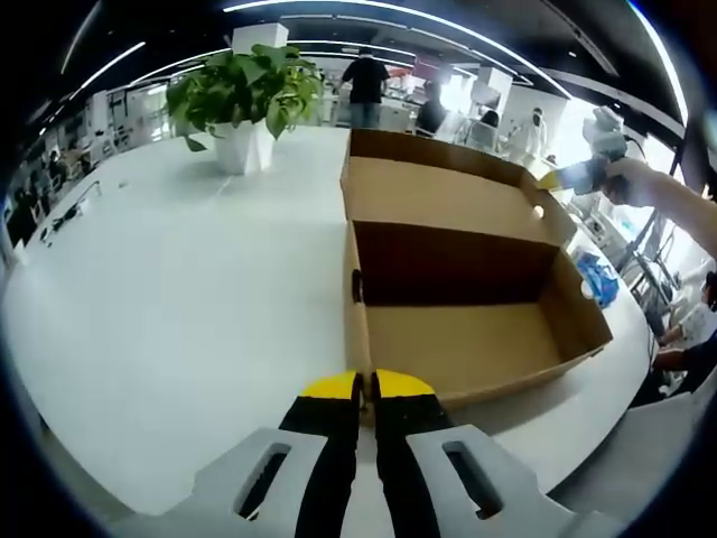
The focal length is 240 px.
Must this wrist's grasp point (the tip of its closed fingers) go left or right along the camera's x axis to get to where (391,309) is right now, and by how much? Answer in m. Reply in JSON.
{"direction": "right", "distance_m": 0.027}

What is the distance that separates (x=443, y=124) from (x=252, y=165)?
244.4cm

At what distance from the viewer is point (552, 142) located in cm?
316.1

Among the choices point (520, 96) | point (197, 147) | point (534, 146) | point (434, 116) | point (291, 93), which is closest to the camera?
point (291, 93)

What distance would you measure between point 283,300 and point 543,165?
4.995 metres

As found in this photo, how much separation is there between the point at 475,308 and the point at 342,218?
24.0 cm

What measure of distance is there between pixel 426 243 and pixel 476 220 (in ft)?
0.244

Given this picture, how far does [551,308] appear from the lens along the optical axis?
0.814 feet

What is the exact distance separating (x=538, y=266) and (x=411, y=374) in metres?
0.222

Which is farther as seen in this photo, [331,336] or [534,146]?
[534,146]

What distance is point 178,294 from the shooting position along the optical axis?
21.3 cm

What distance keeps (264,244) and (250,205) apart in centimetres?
11.6

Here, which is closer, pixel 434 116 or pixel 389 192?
pixel 389 192

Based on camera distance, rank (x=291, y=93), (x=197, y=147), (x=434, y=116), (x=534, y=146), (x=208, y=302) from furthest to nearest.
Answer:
1. (x=534, y=146)
2. (x=434, y=116)
3. (x=197, y=147)
4. (x=291, y=93)
5. (x=208, y=302)

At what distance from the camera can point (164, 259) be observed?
243 mm

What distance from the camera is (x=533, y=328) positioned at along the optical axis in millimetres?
238

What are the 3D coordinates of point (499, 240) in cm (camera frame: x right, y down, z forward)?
(14.5, -2.9, 23.0)

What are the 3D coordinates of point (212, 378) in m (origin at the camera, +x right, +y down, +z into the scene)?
(-0.139, 0.100, 0.162)

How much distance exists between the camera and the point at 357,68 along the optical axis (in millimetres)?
1929

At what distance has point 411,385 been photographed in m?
0.093

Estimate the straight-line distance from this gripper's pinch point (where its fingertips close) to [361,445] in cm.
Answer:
9.4

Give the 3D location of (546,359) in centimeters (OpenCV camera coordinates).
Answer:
(21.5, 11.1, 20.7)

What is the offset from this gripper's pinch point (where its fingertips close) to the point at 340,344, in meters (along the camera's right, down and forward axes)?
(-0.023, 0.023, 0.090)

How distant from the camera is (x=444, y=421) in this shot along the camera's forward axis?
0.219ft

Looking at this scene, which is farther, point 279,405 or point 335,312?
point 335,312

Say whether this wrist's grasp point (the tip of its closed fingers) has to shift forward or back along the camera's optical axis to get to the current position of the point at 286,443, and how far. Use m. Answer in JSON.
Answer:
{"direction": "back", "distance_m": 0.069}

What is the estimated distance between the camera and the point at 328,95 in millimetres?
2471
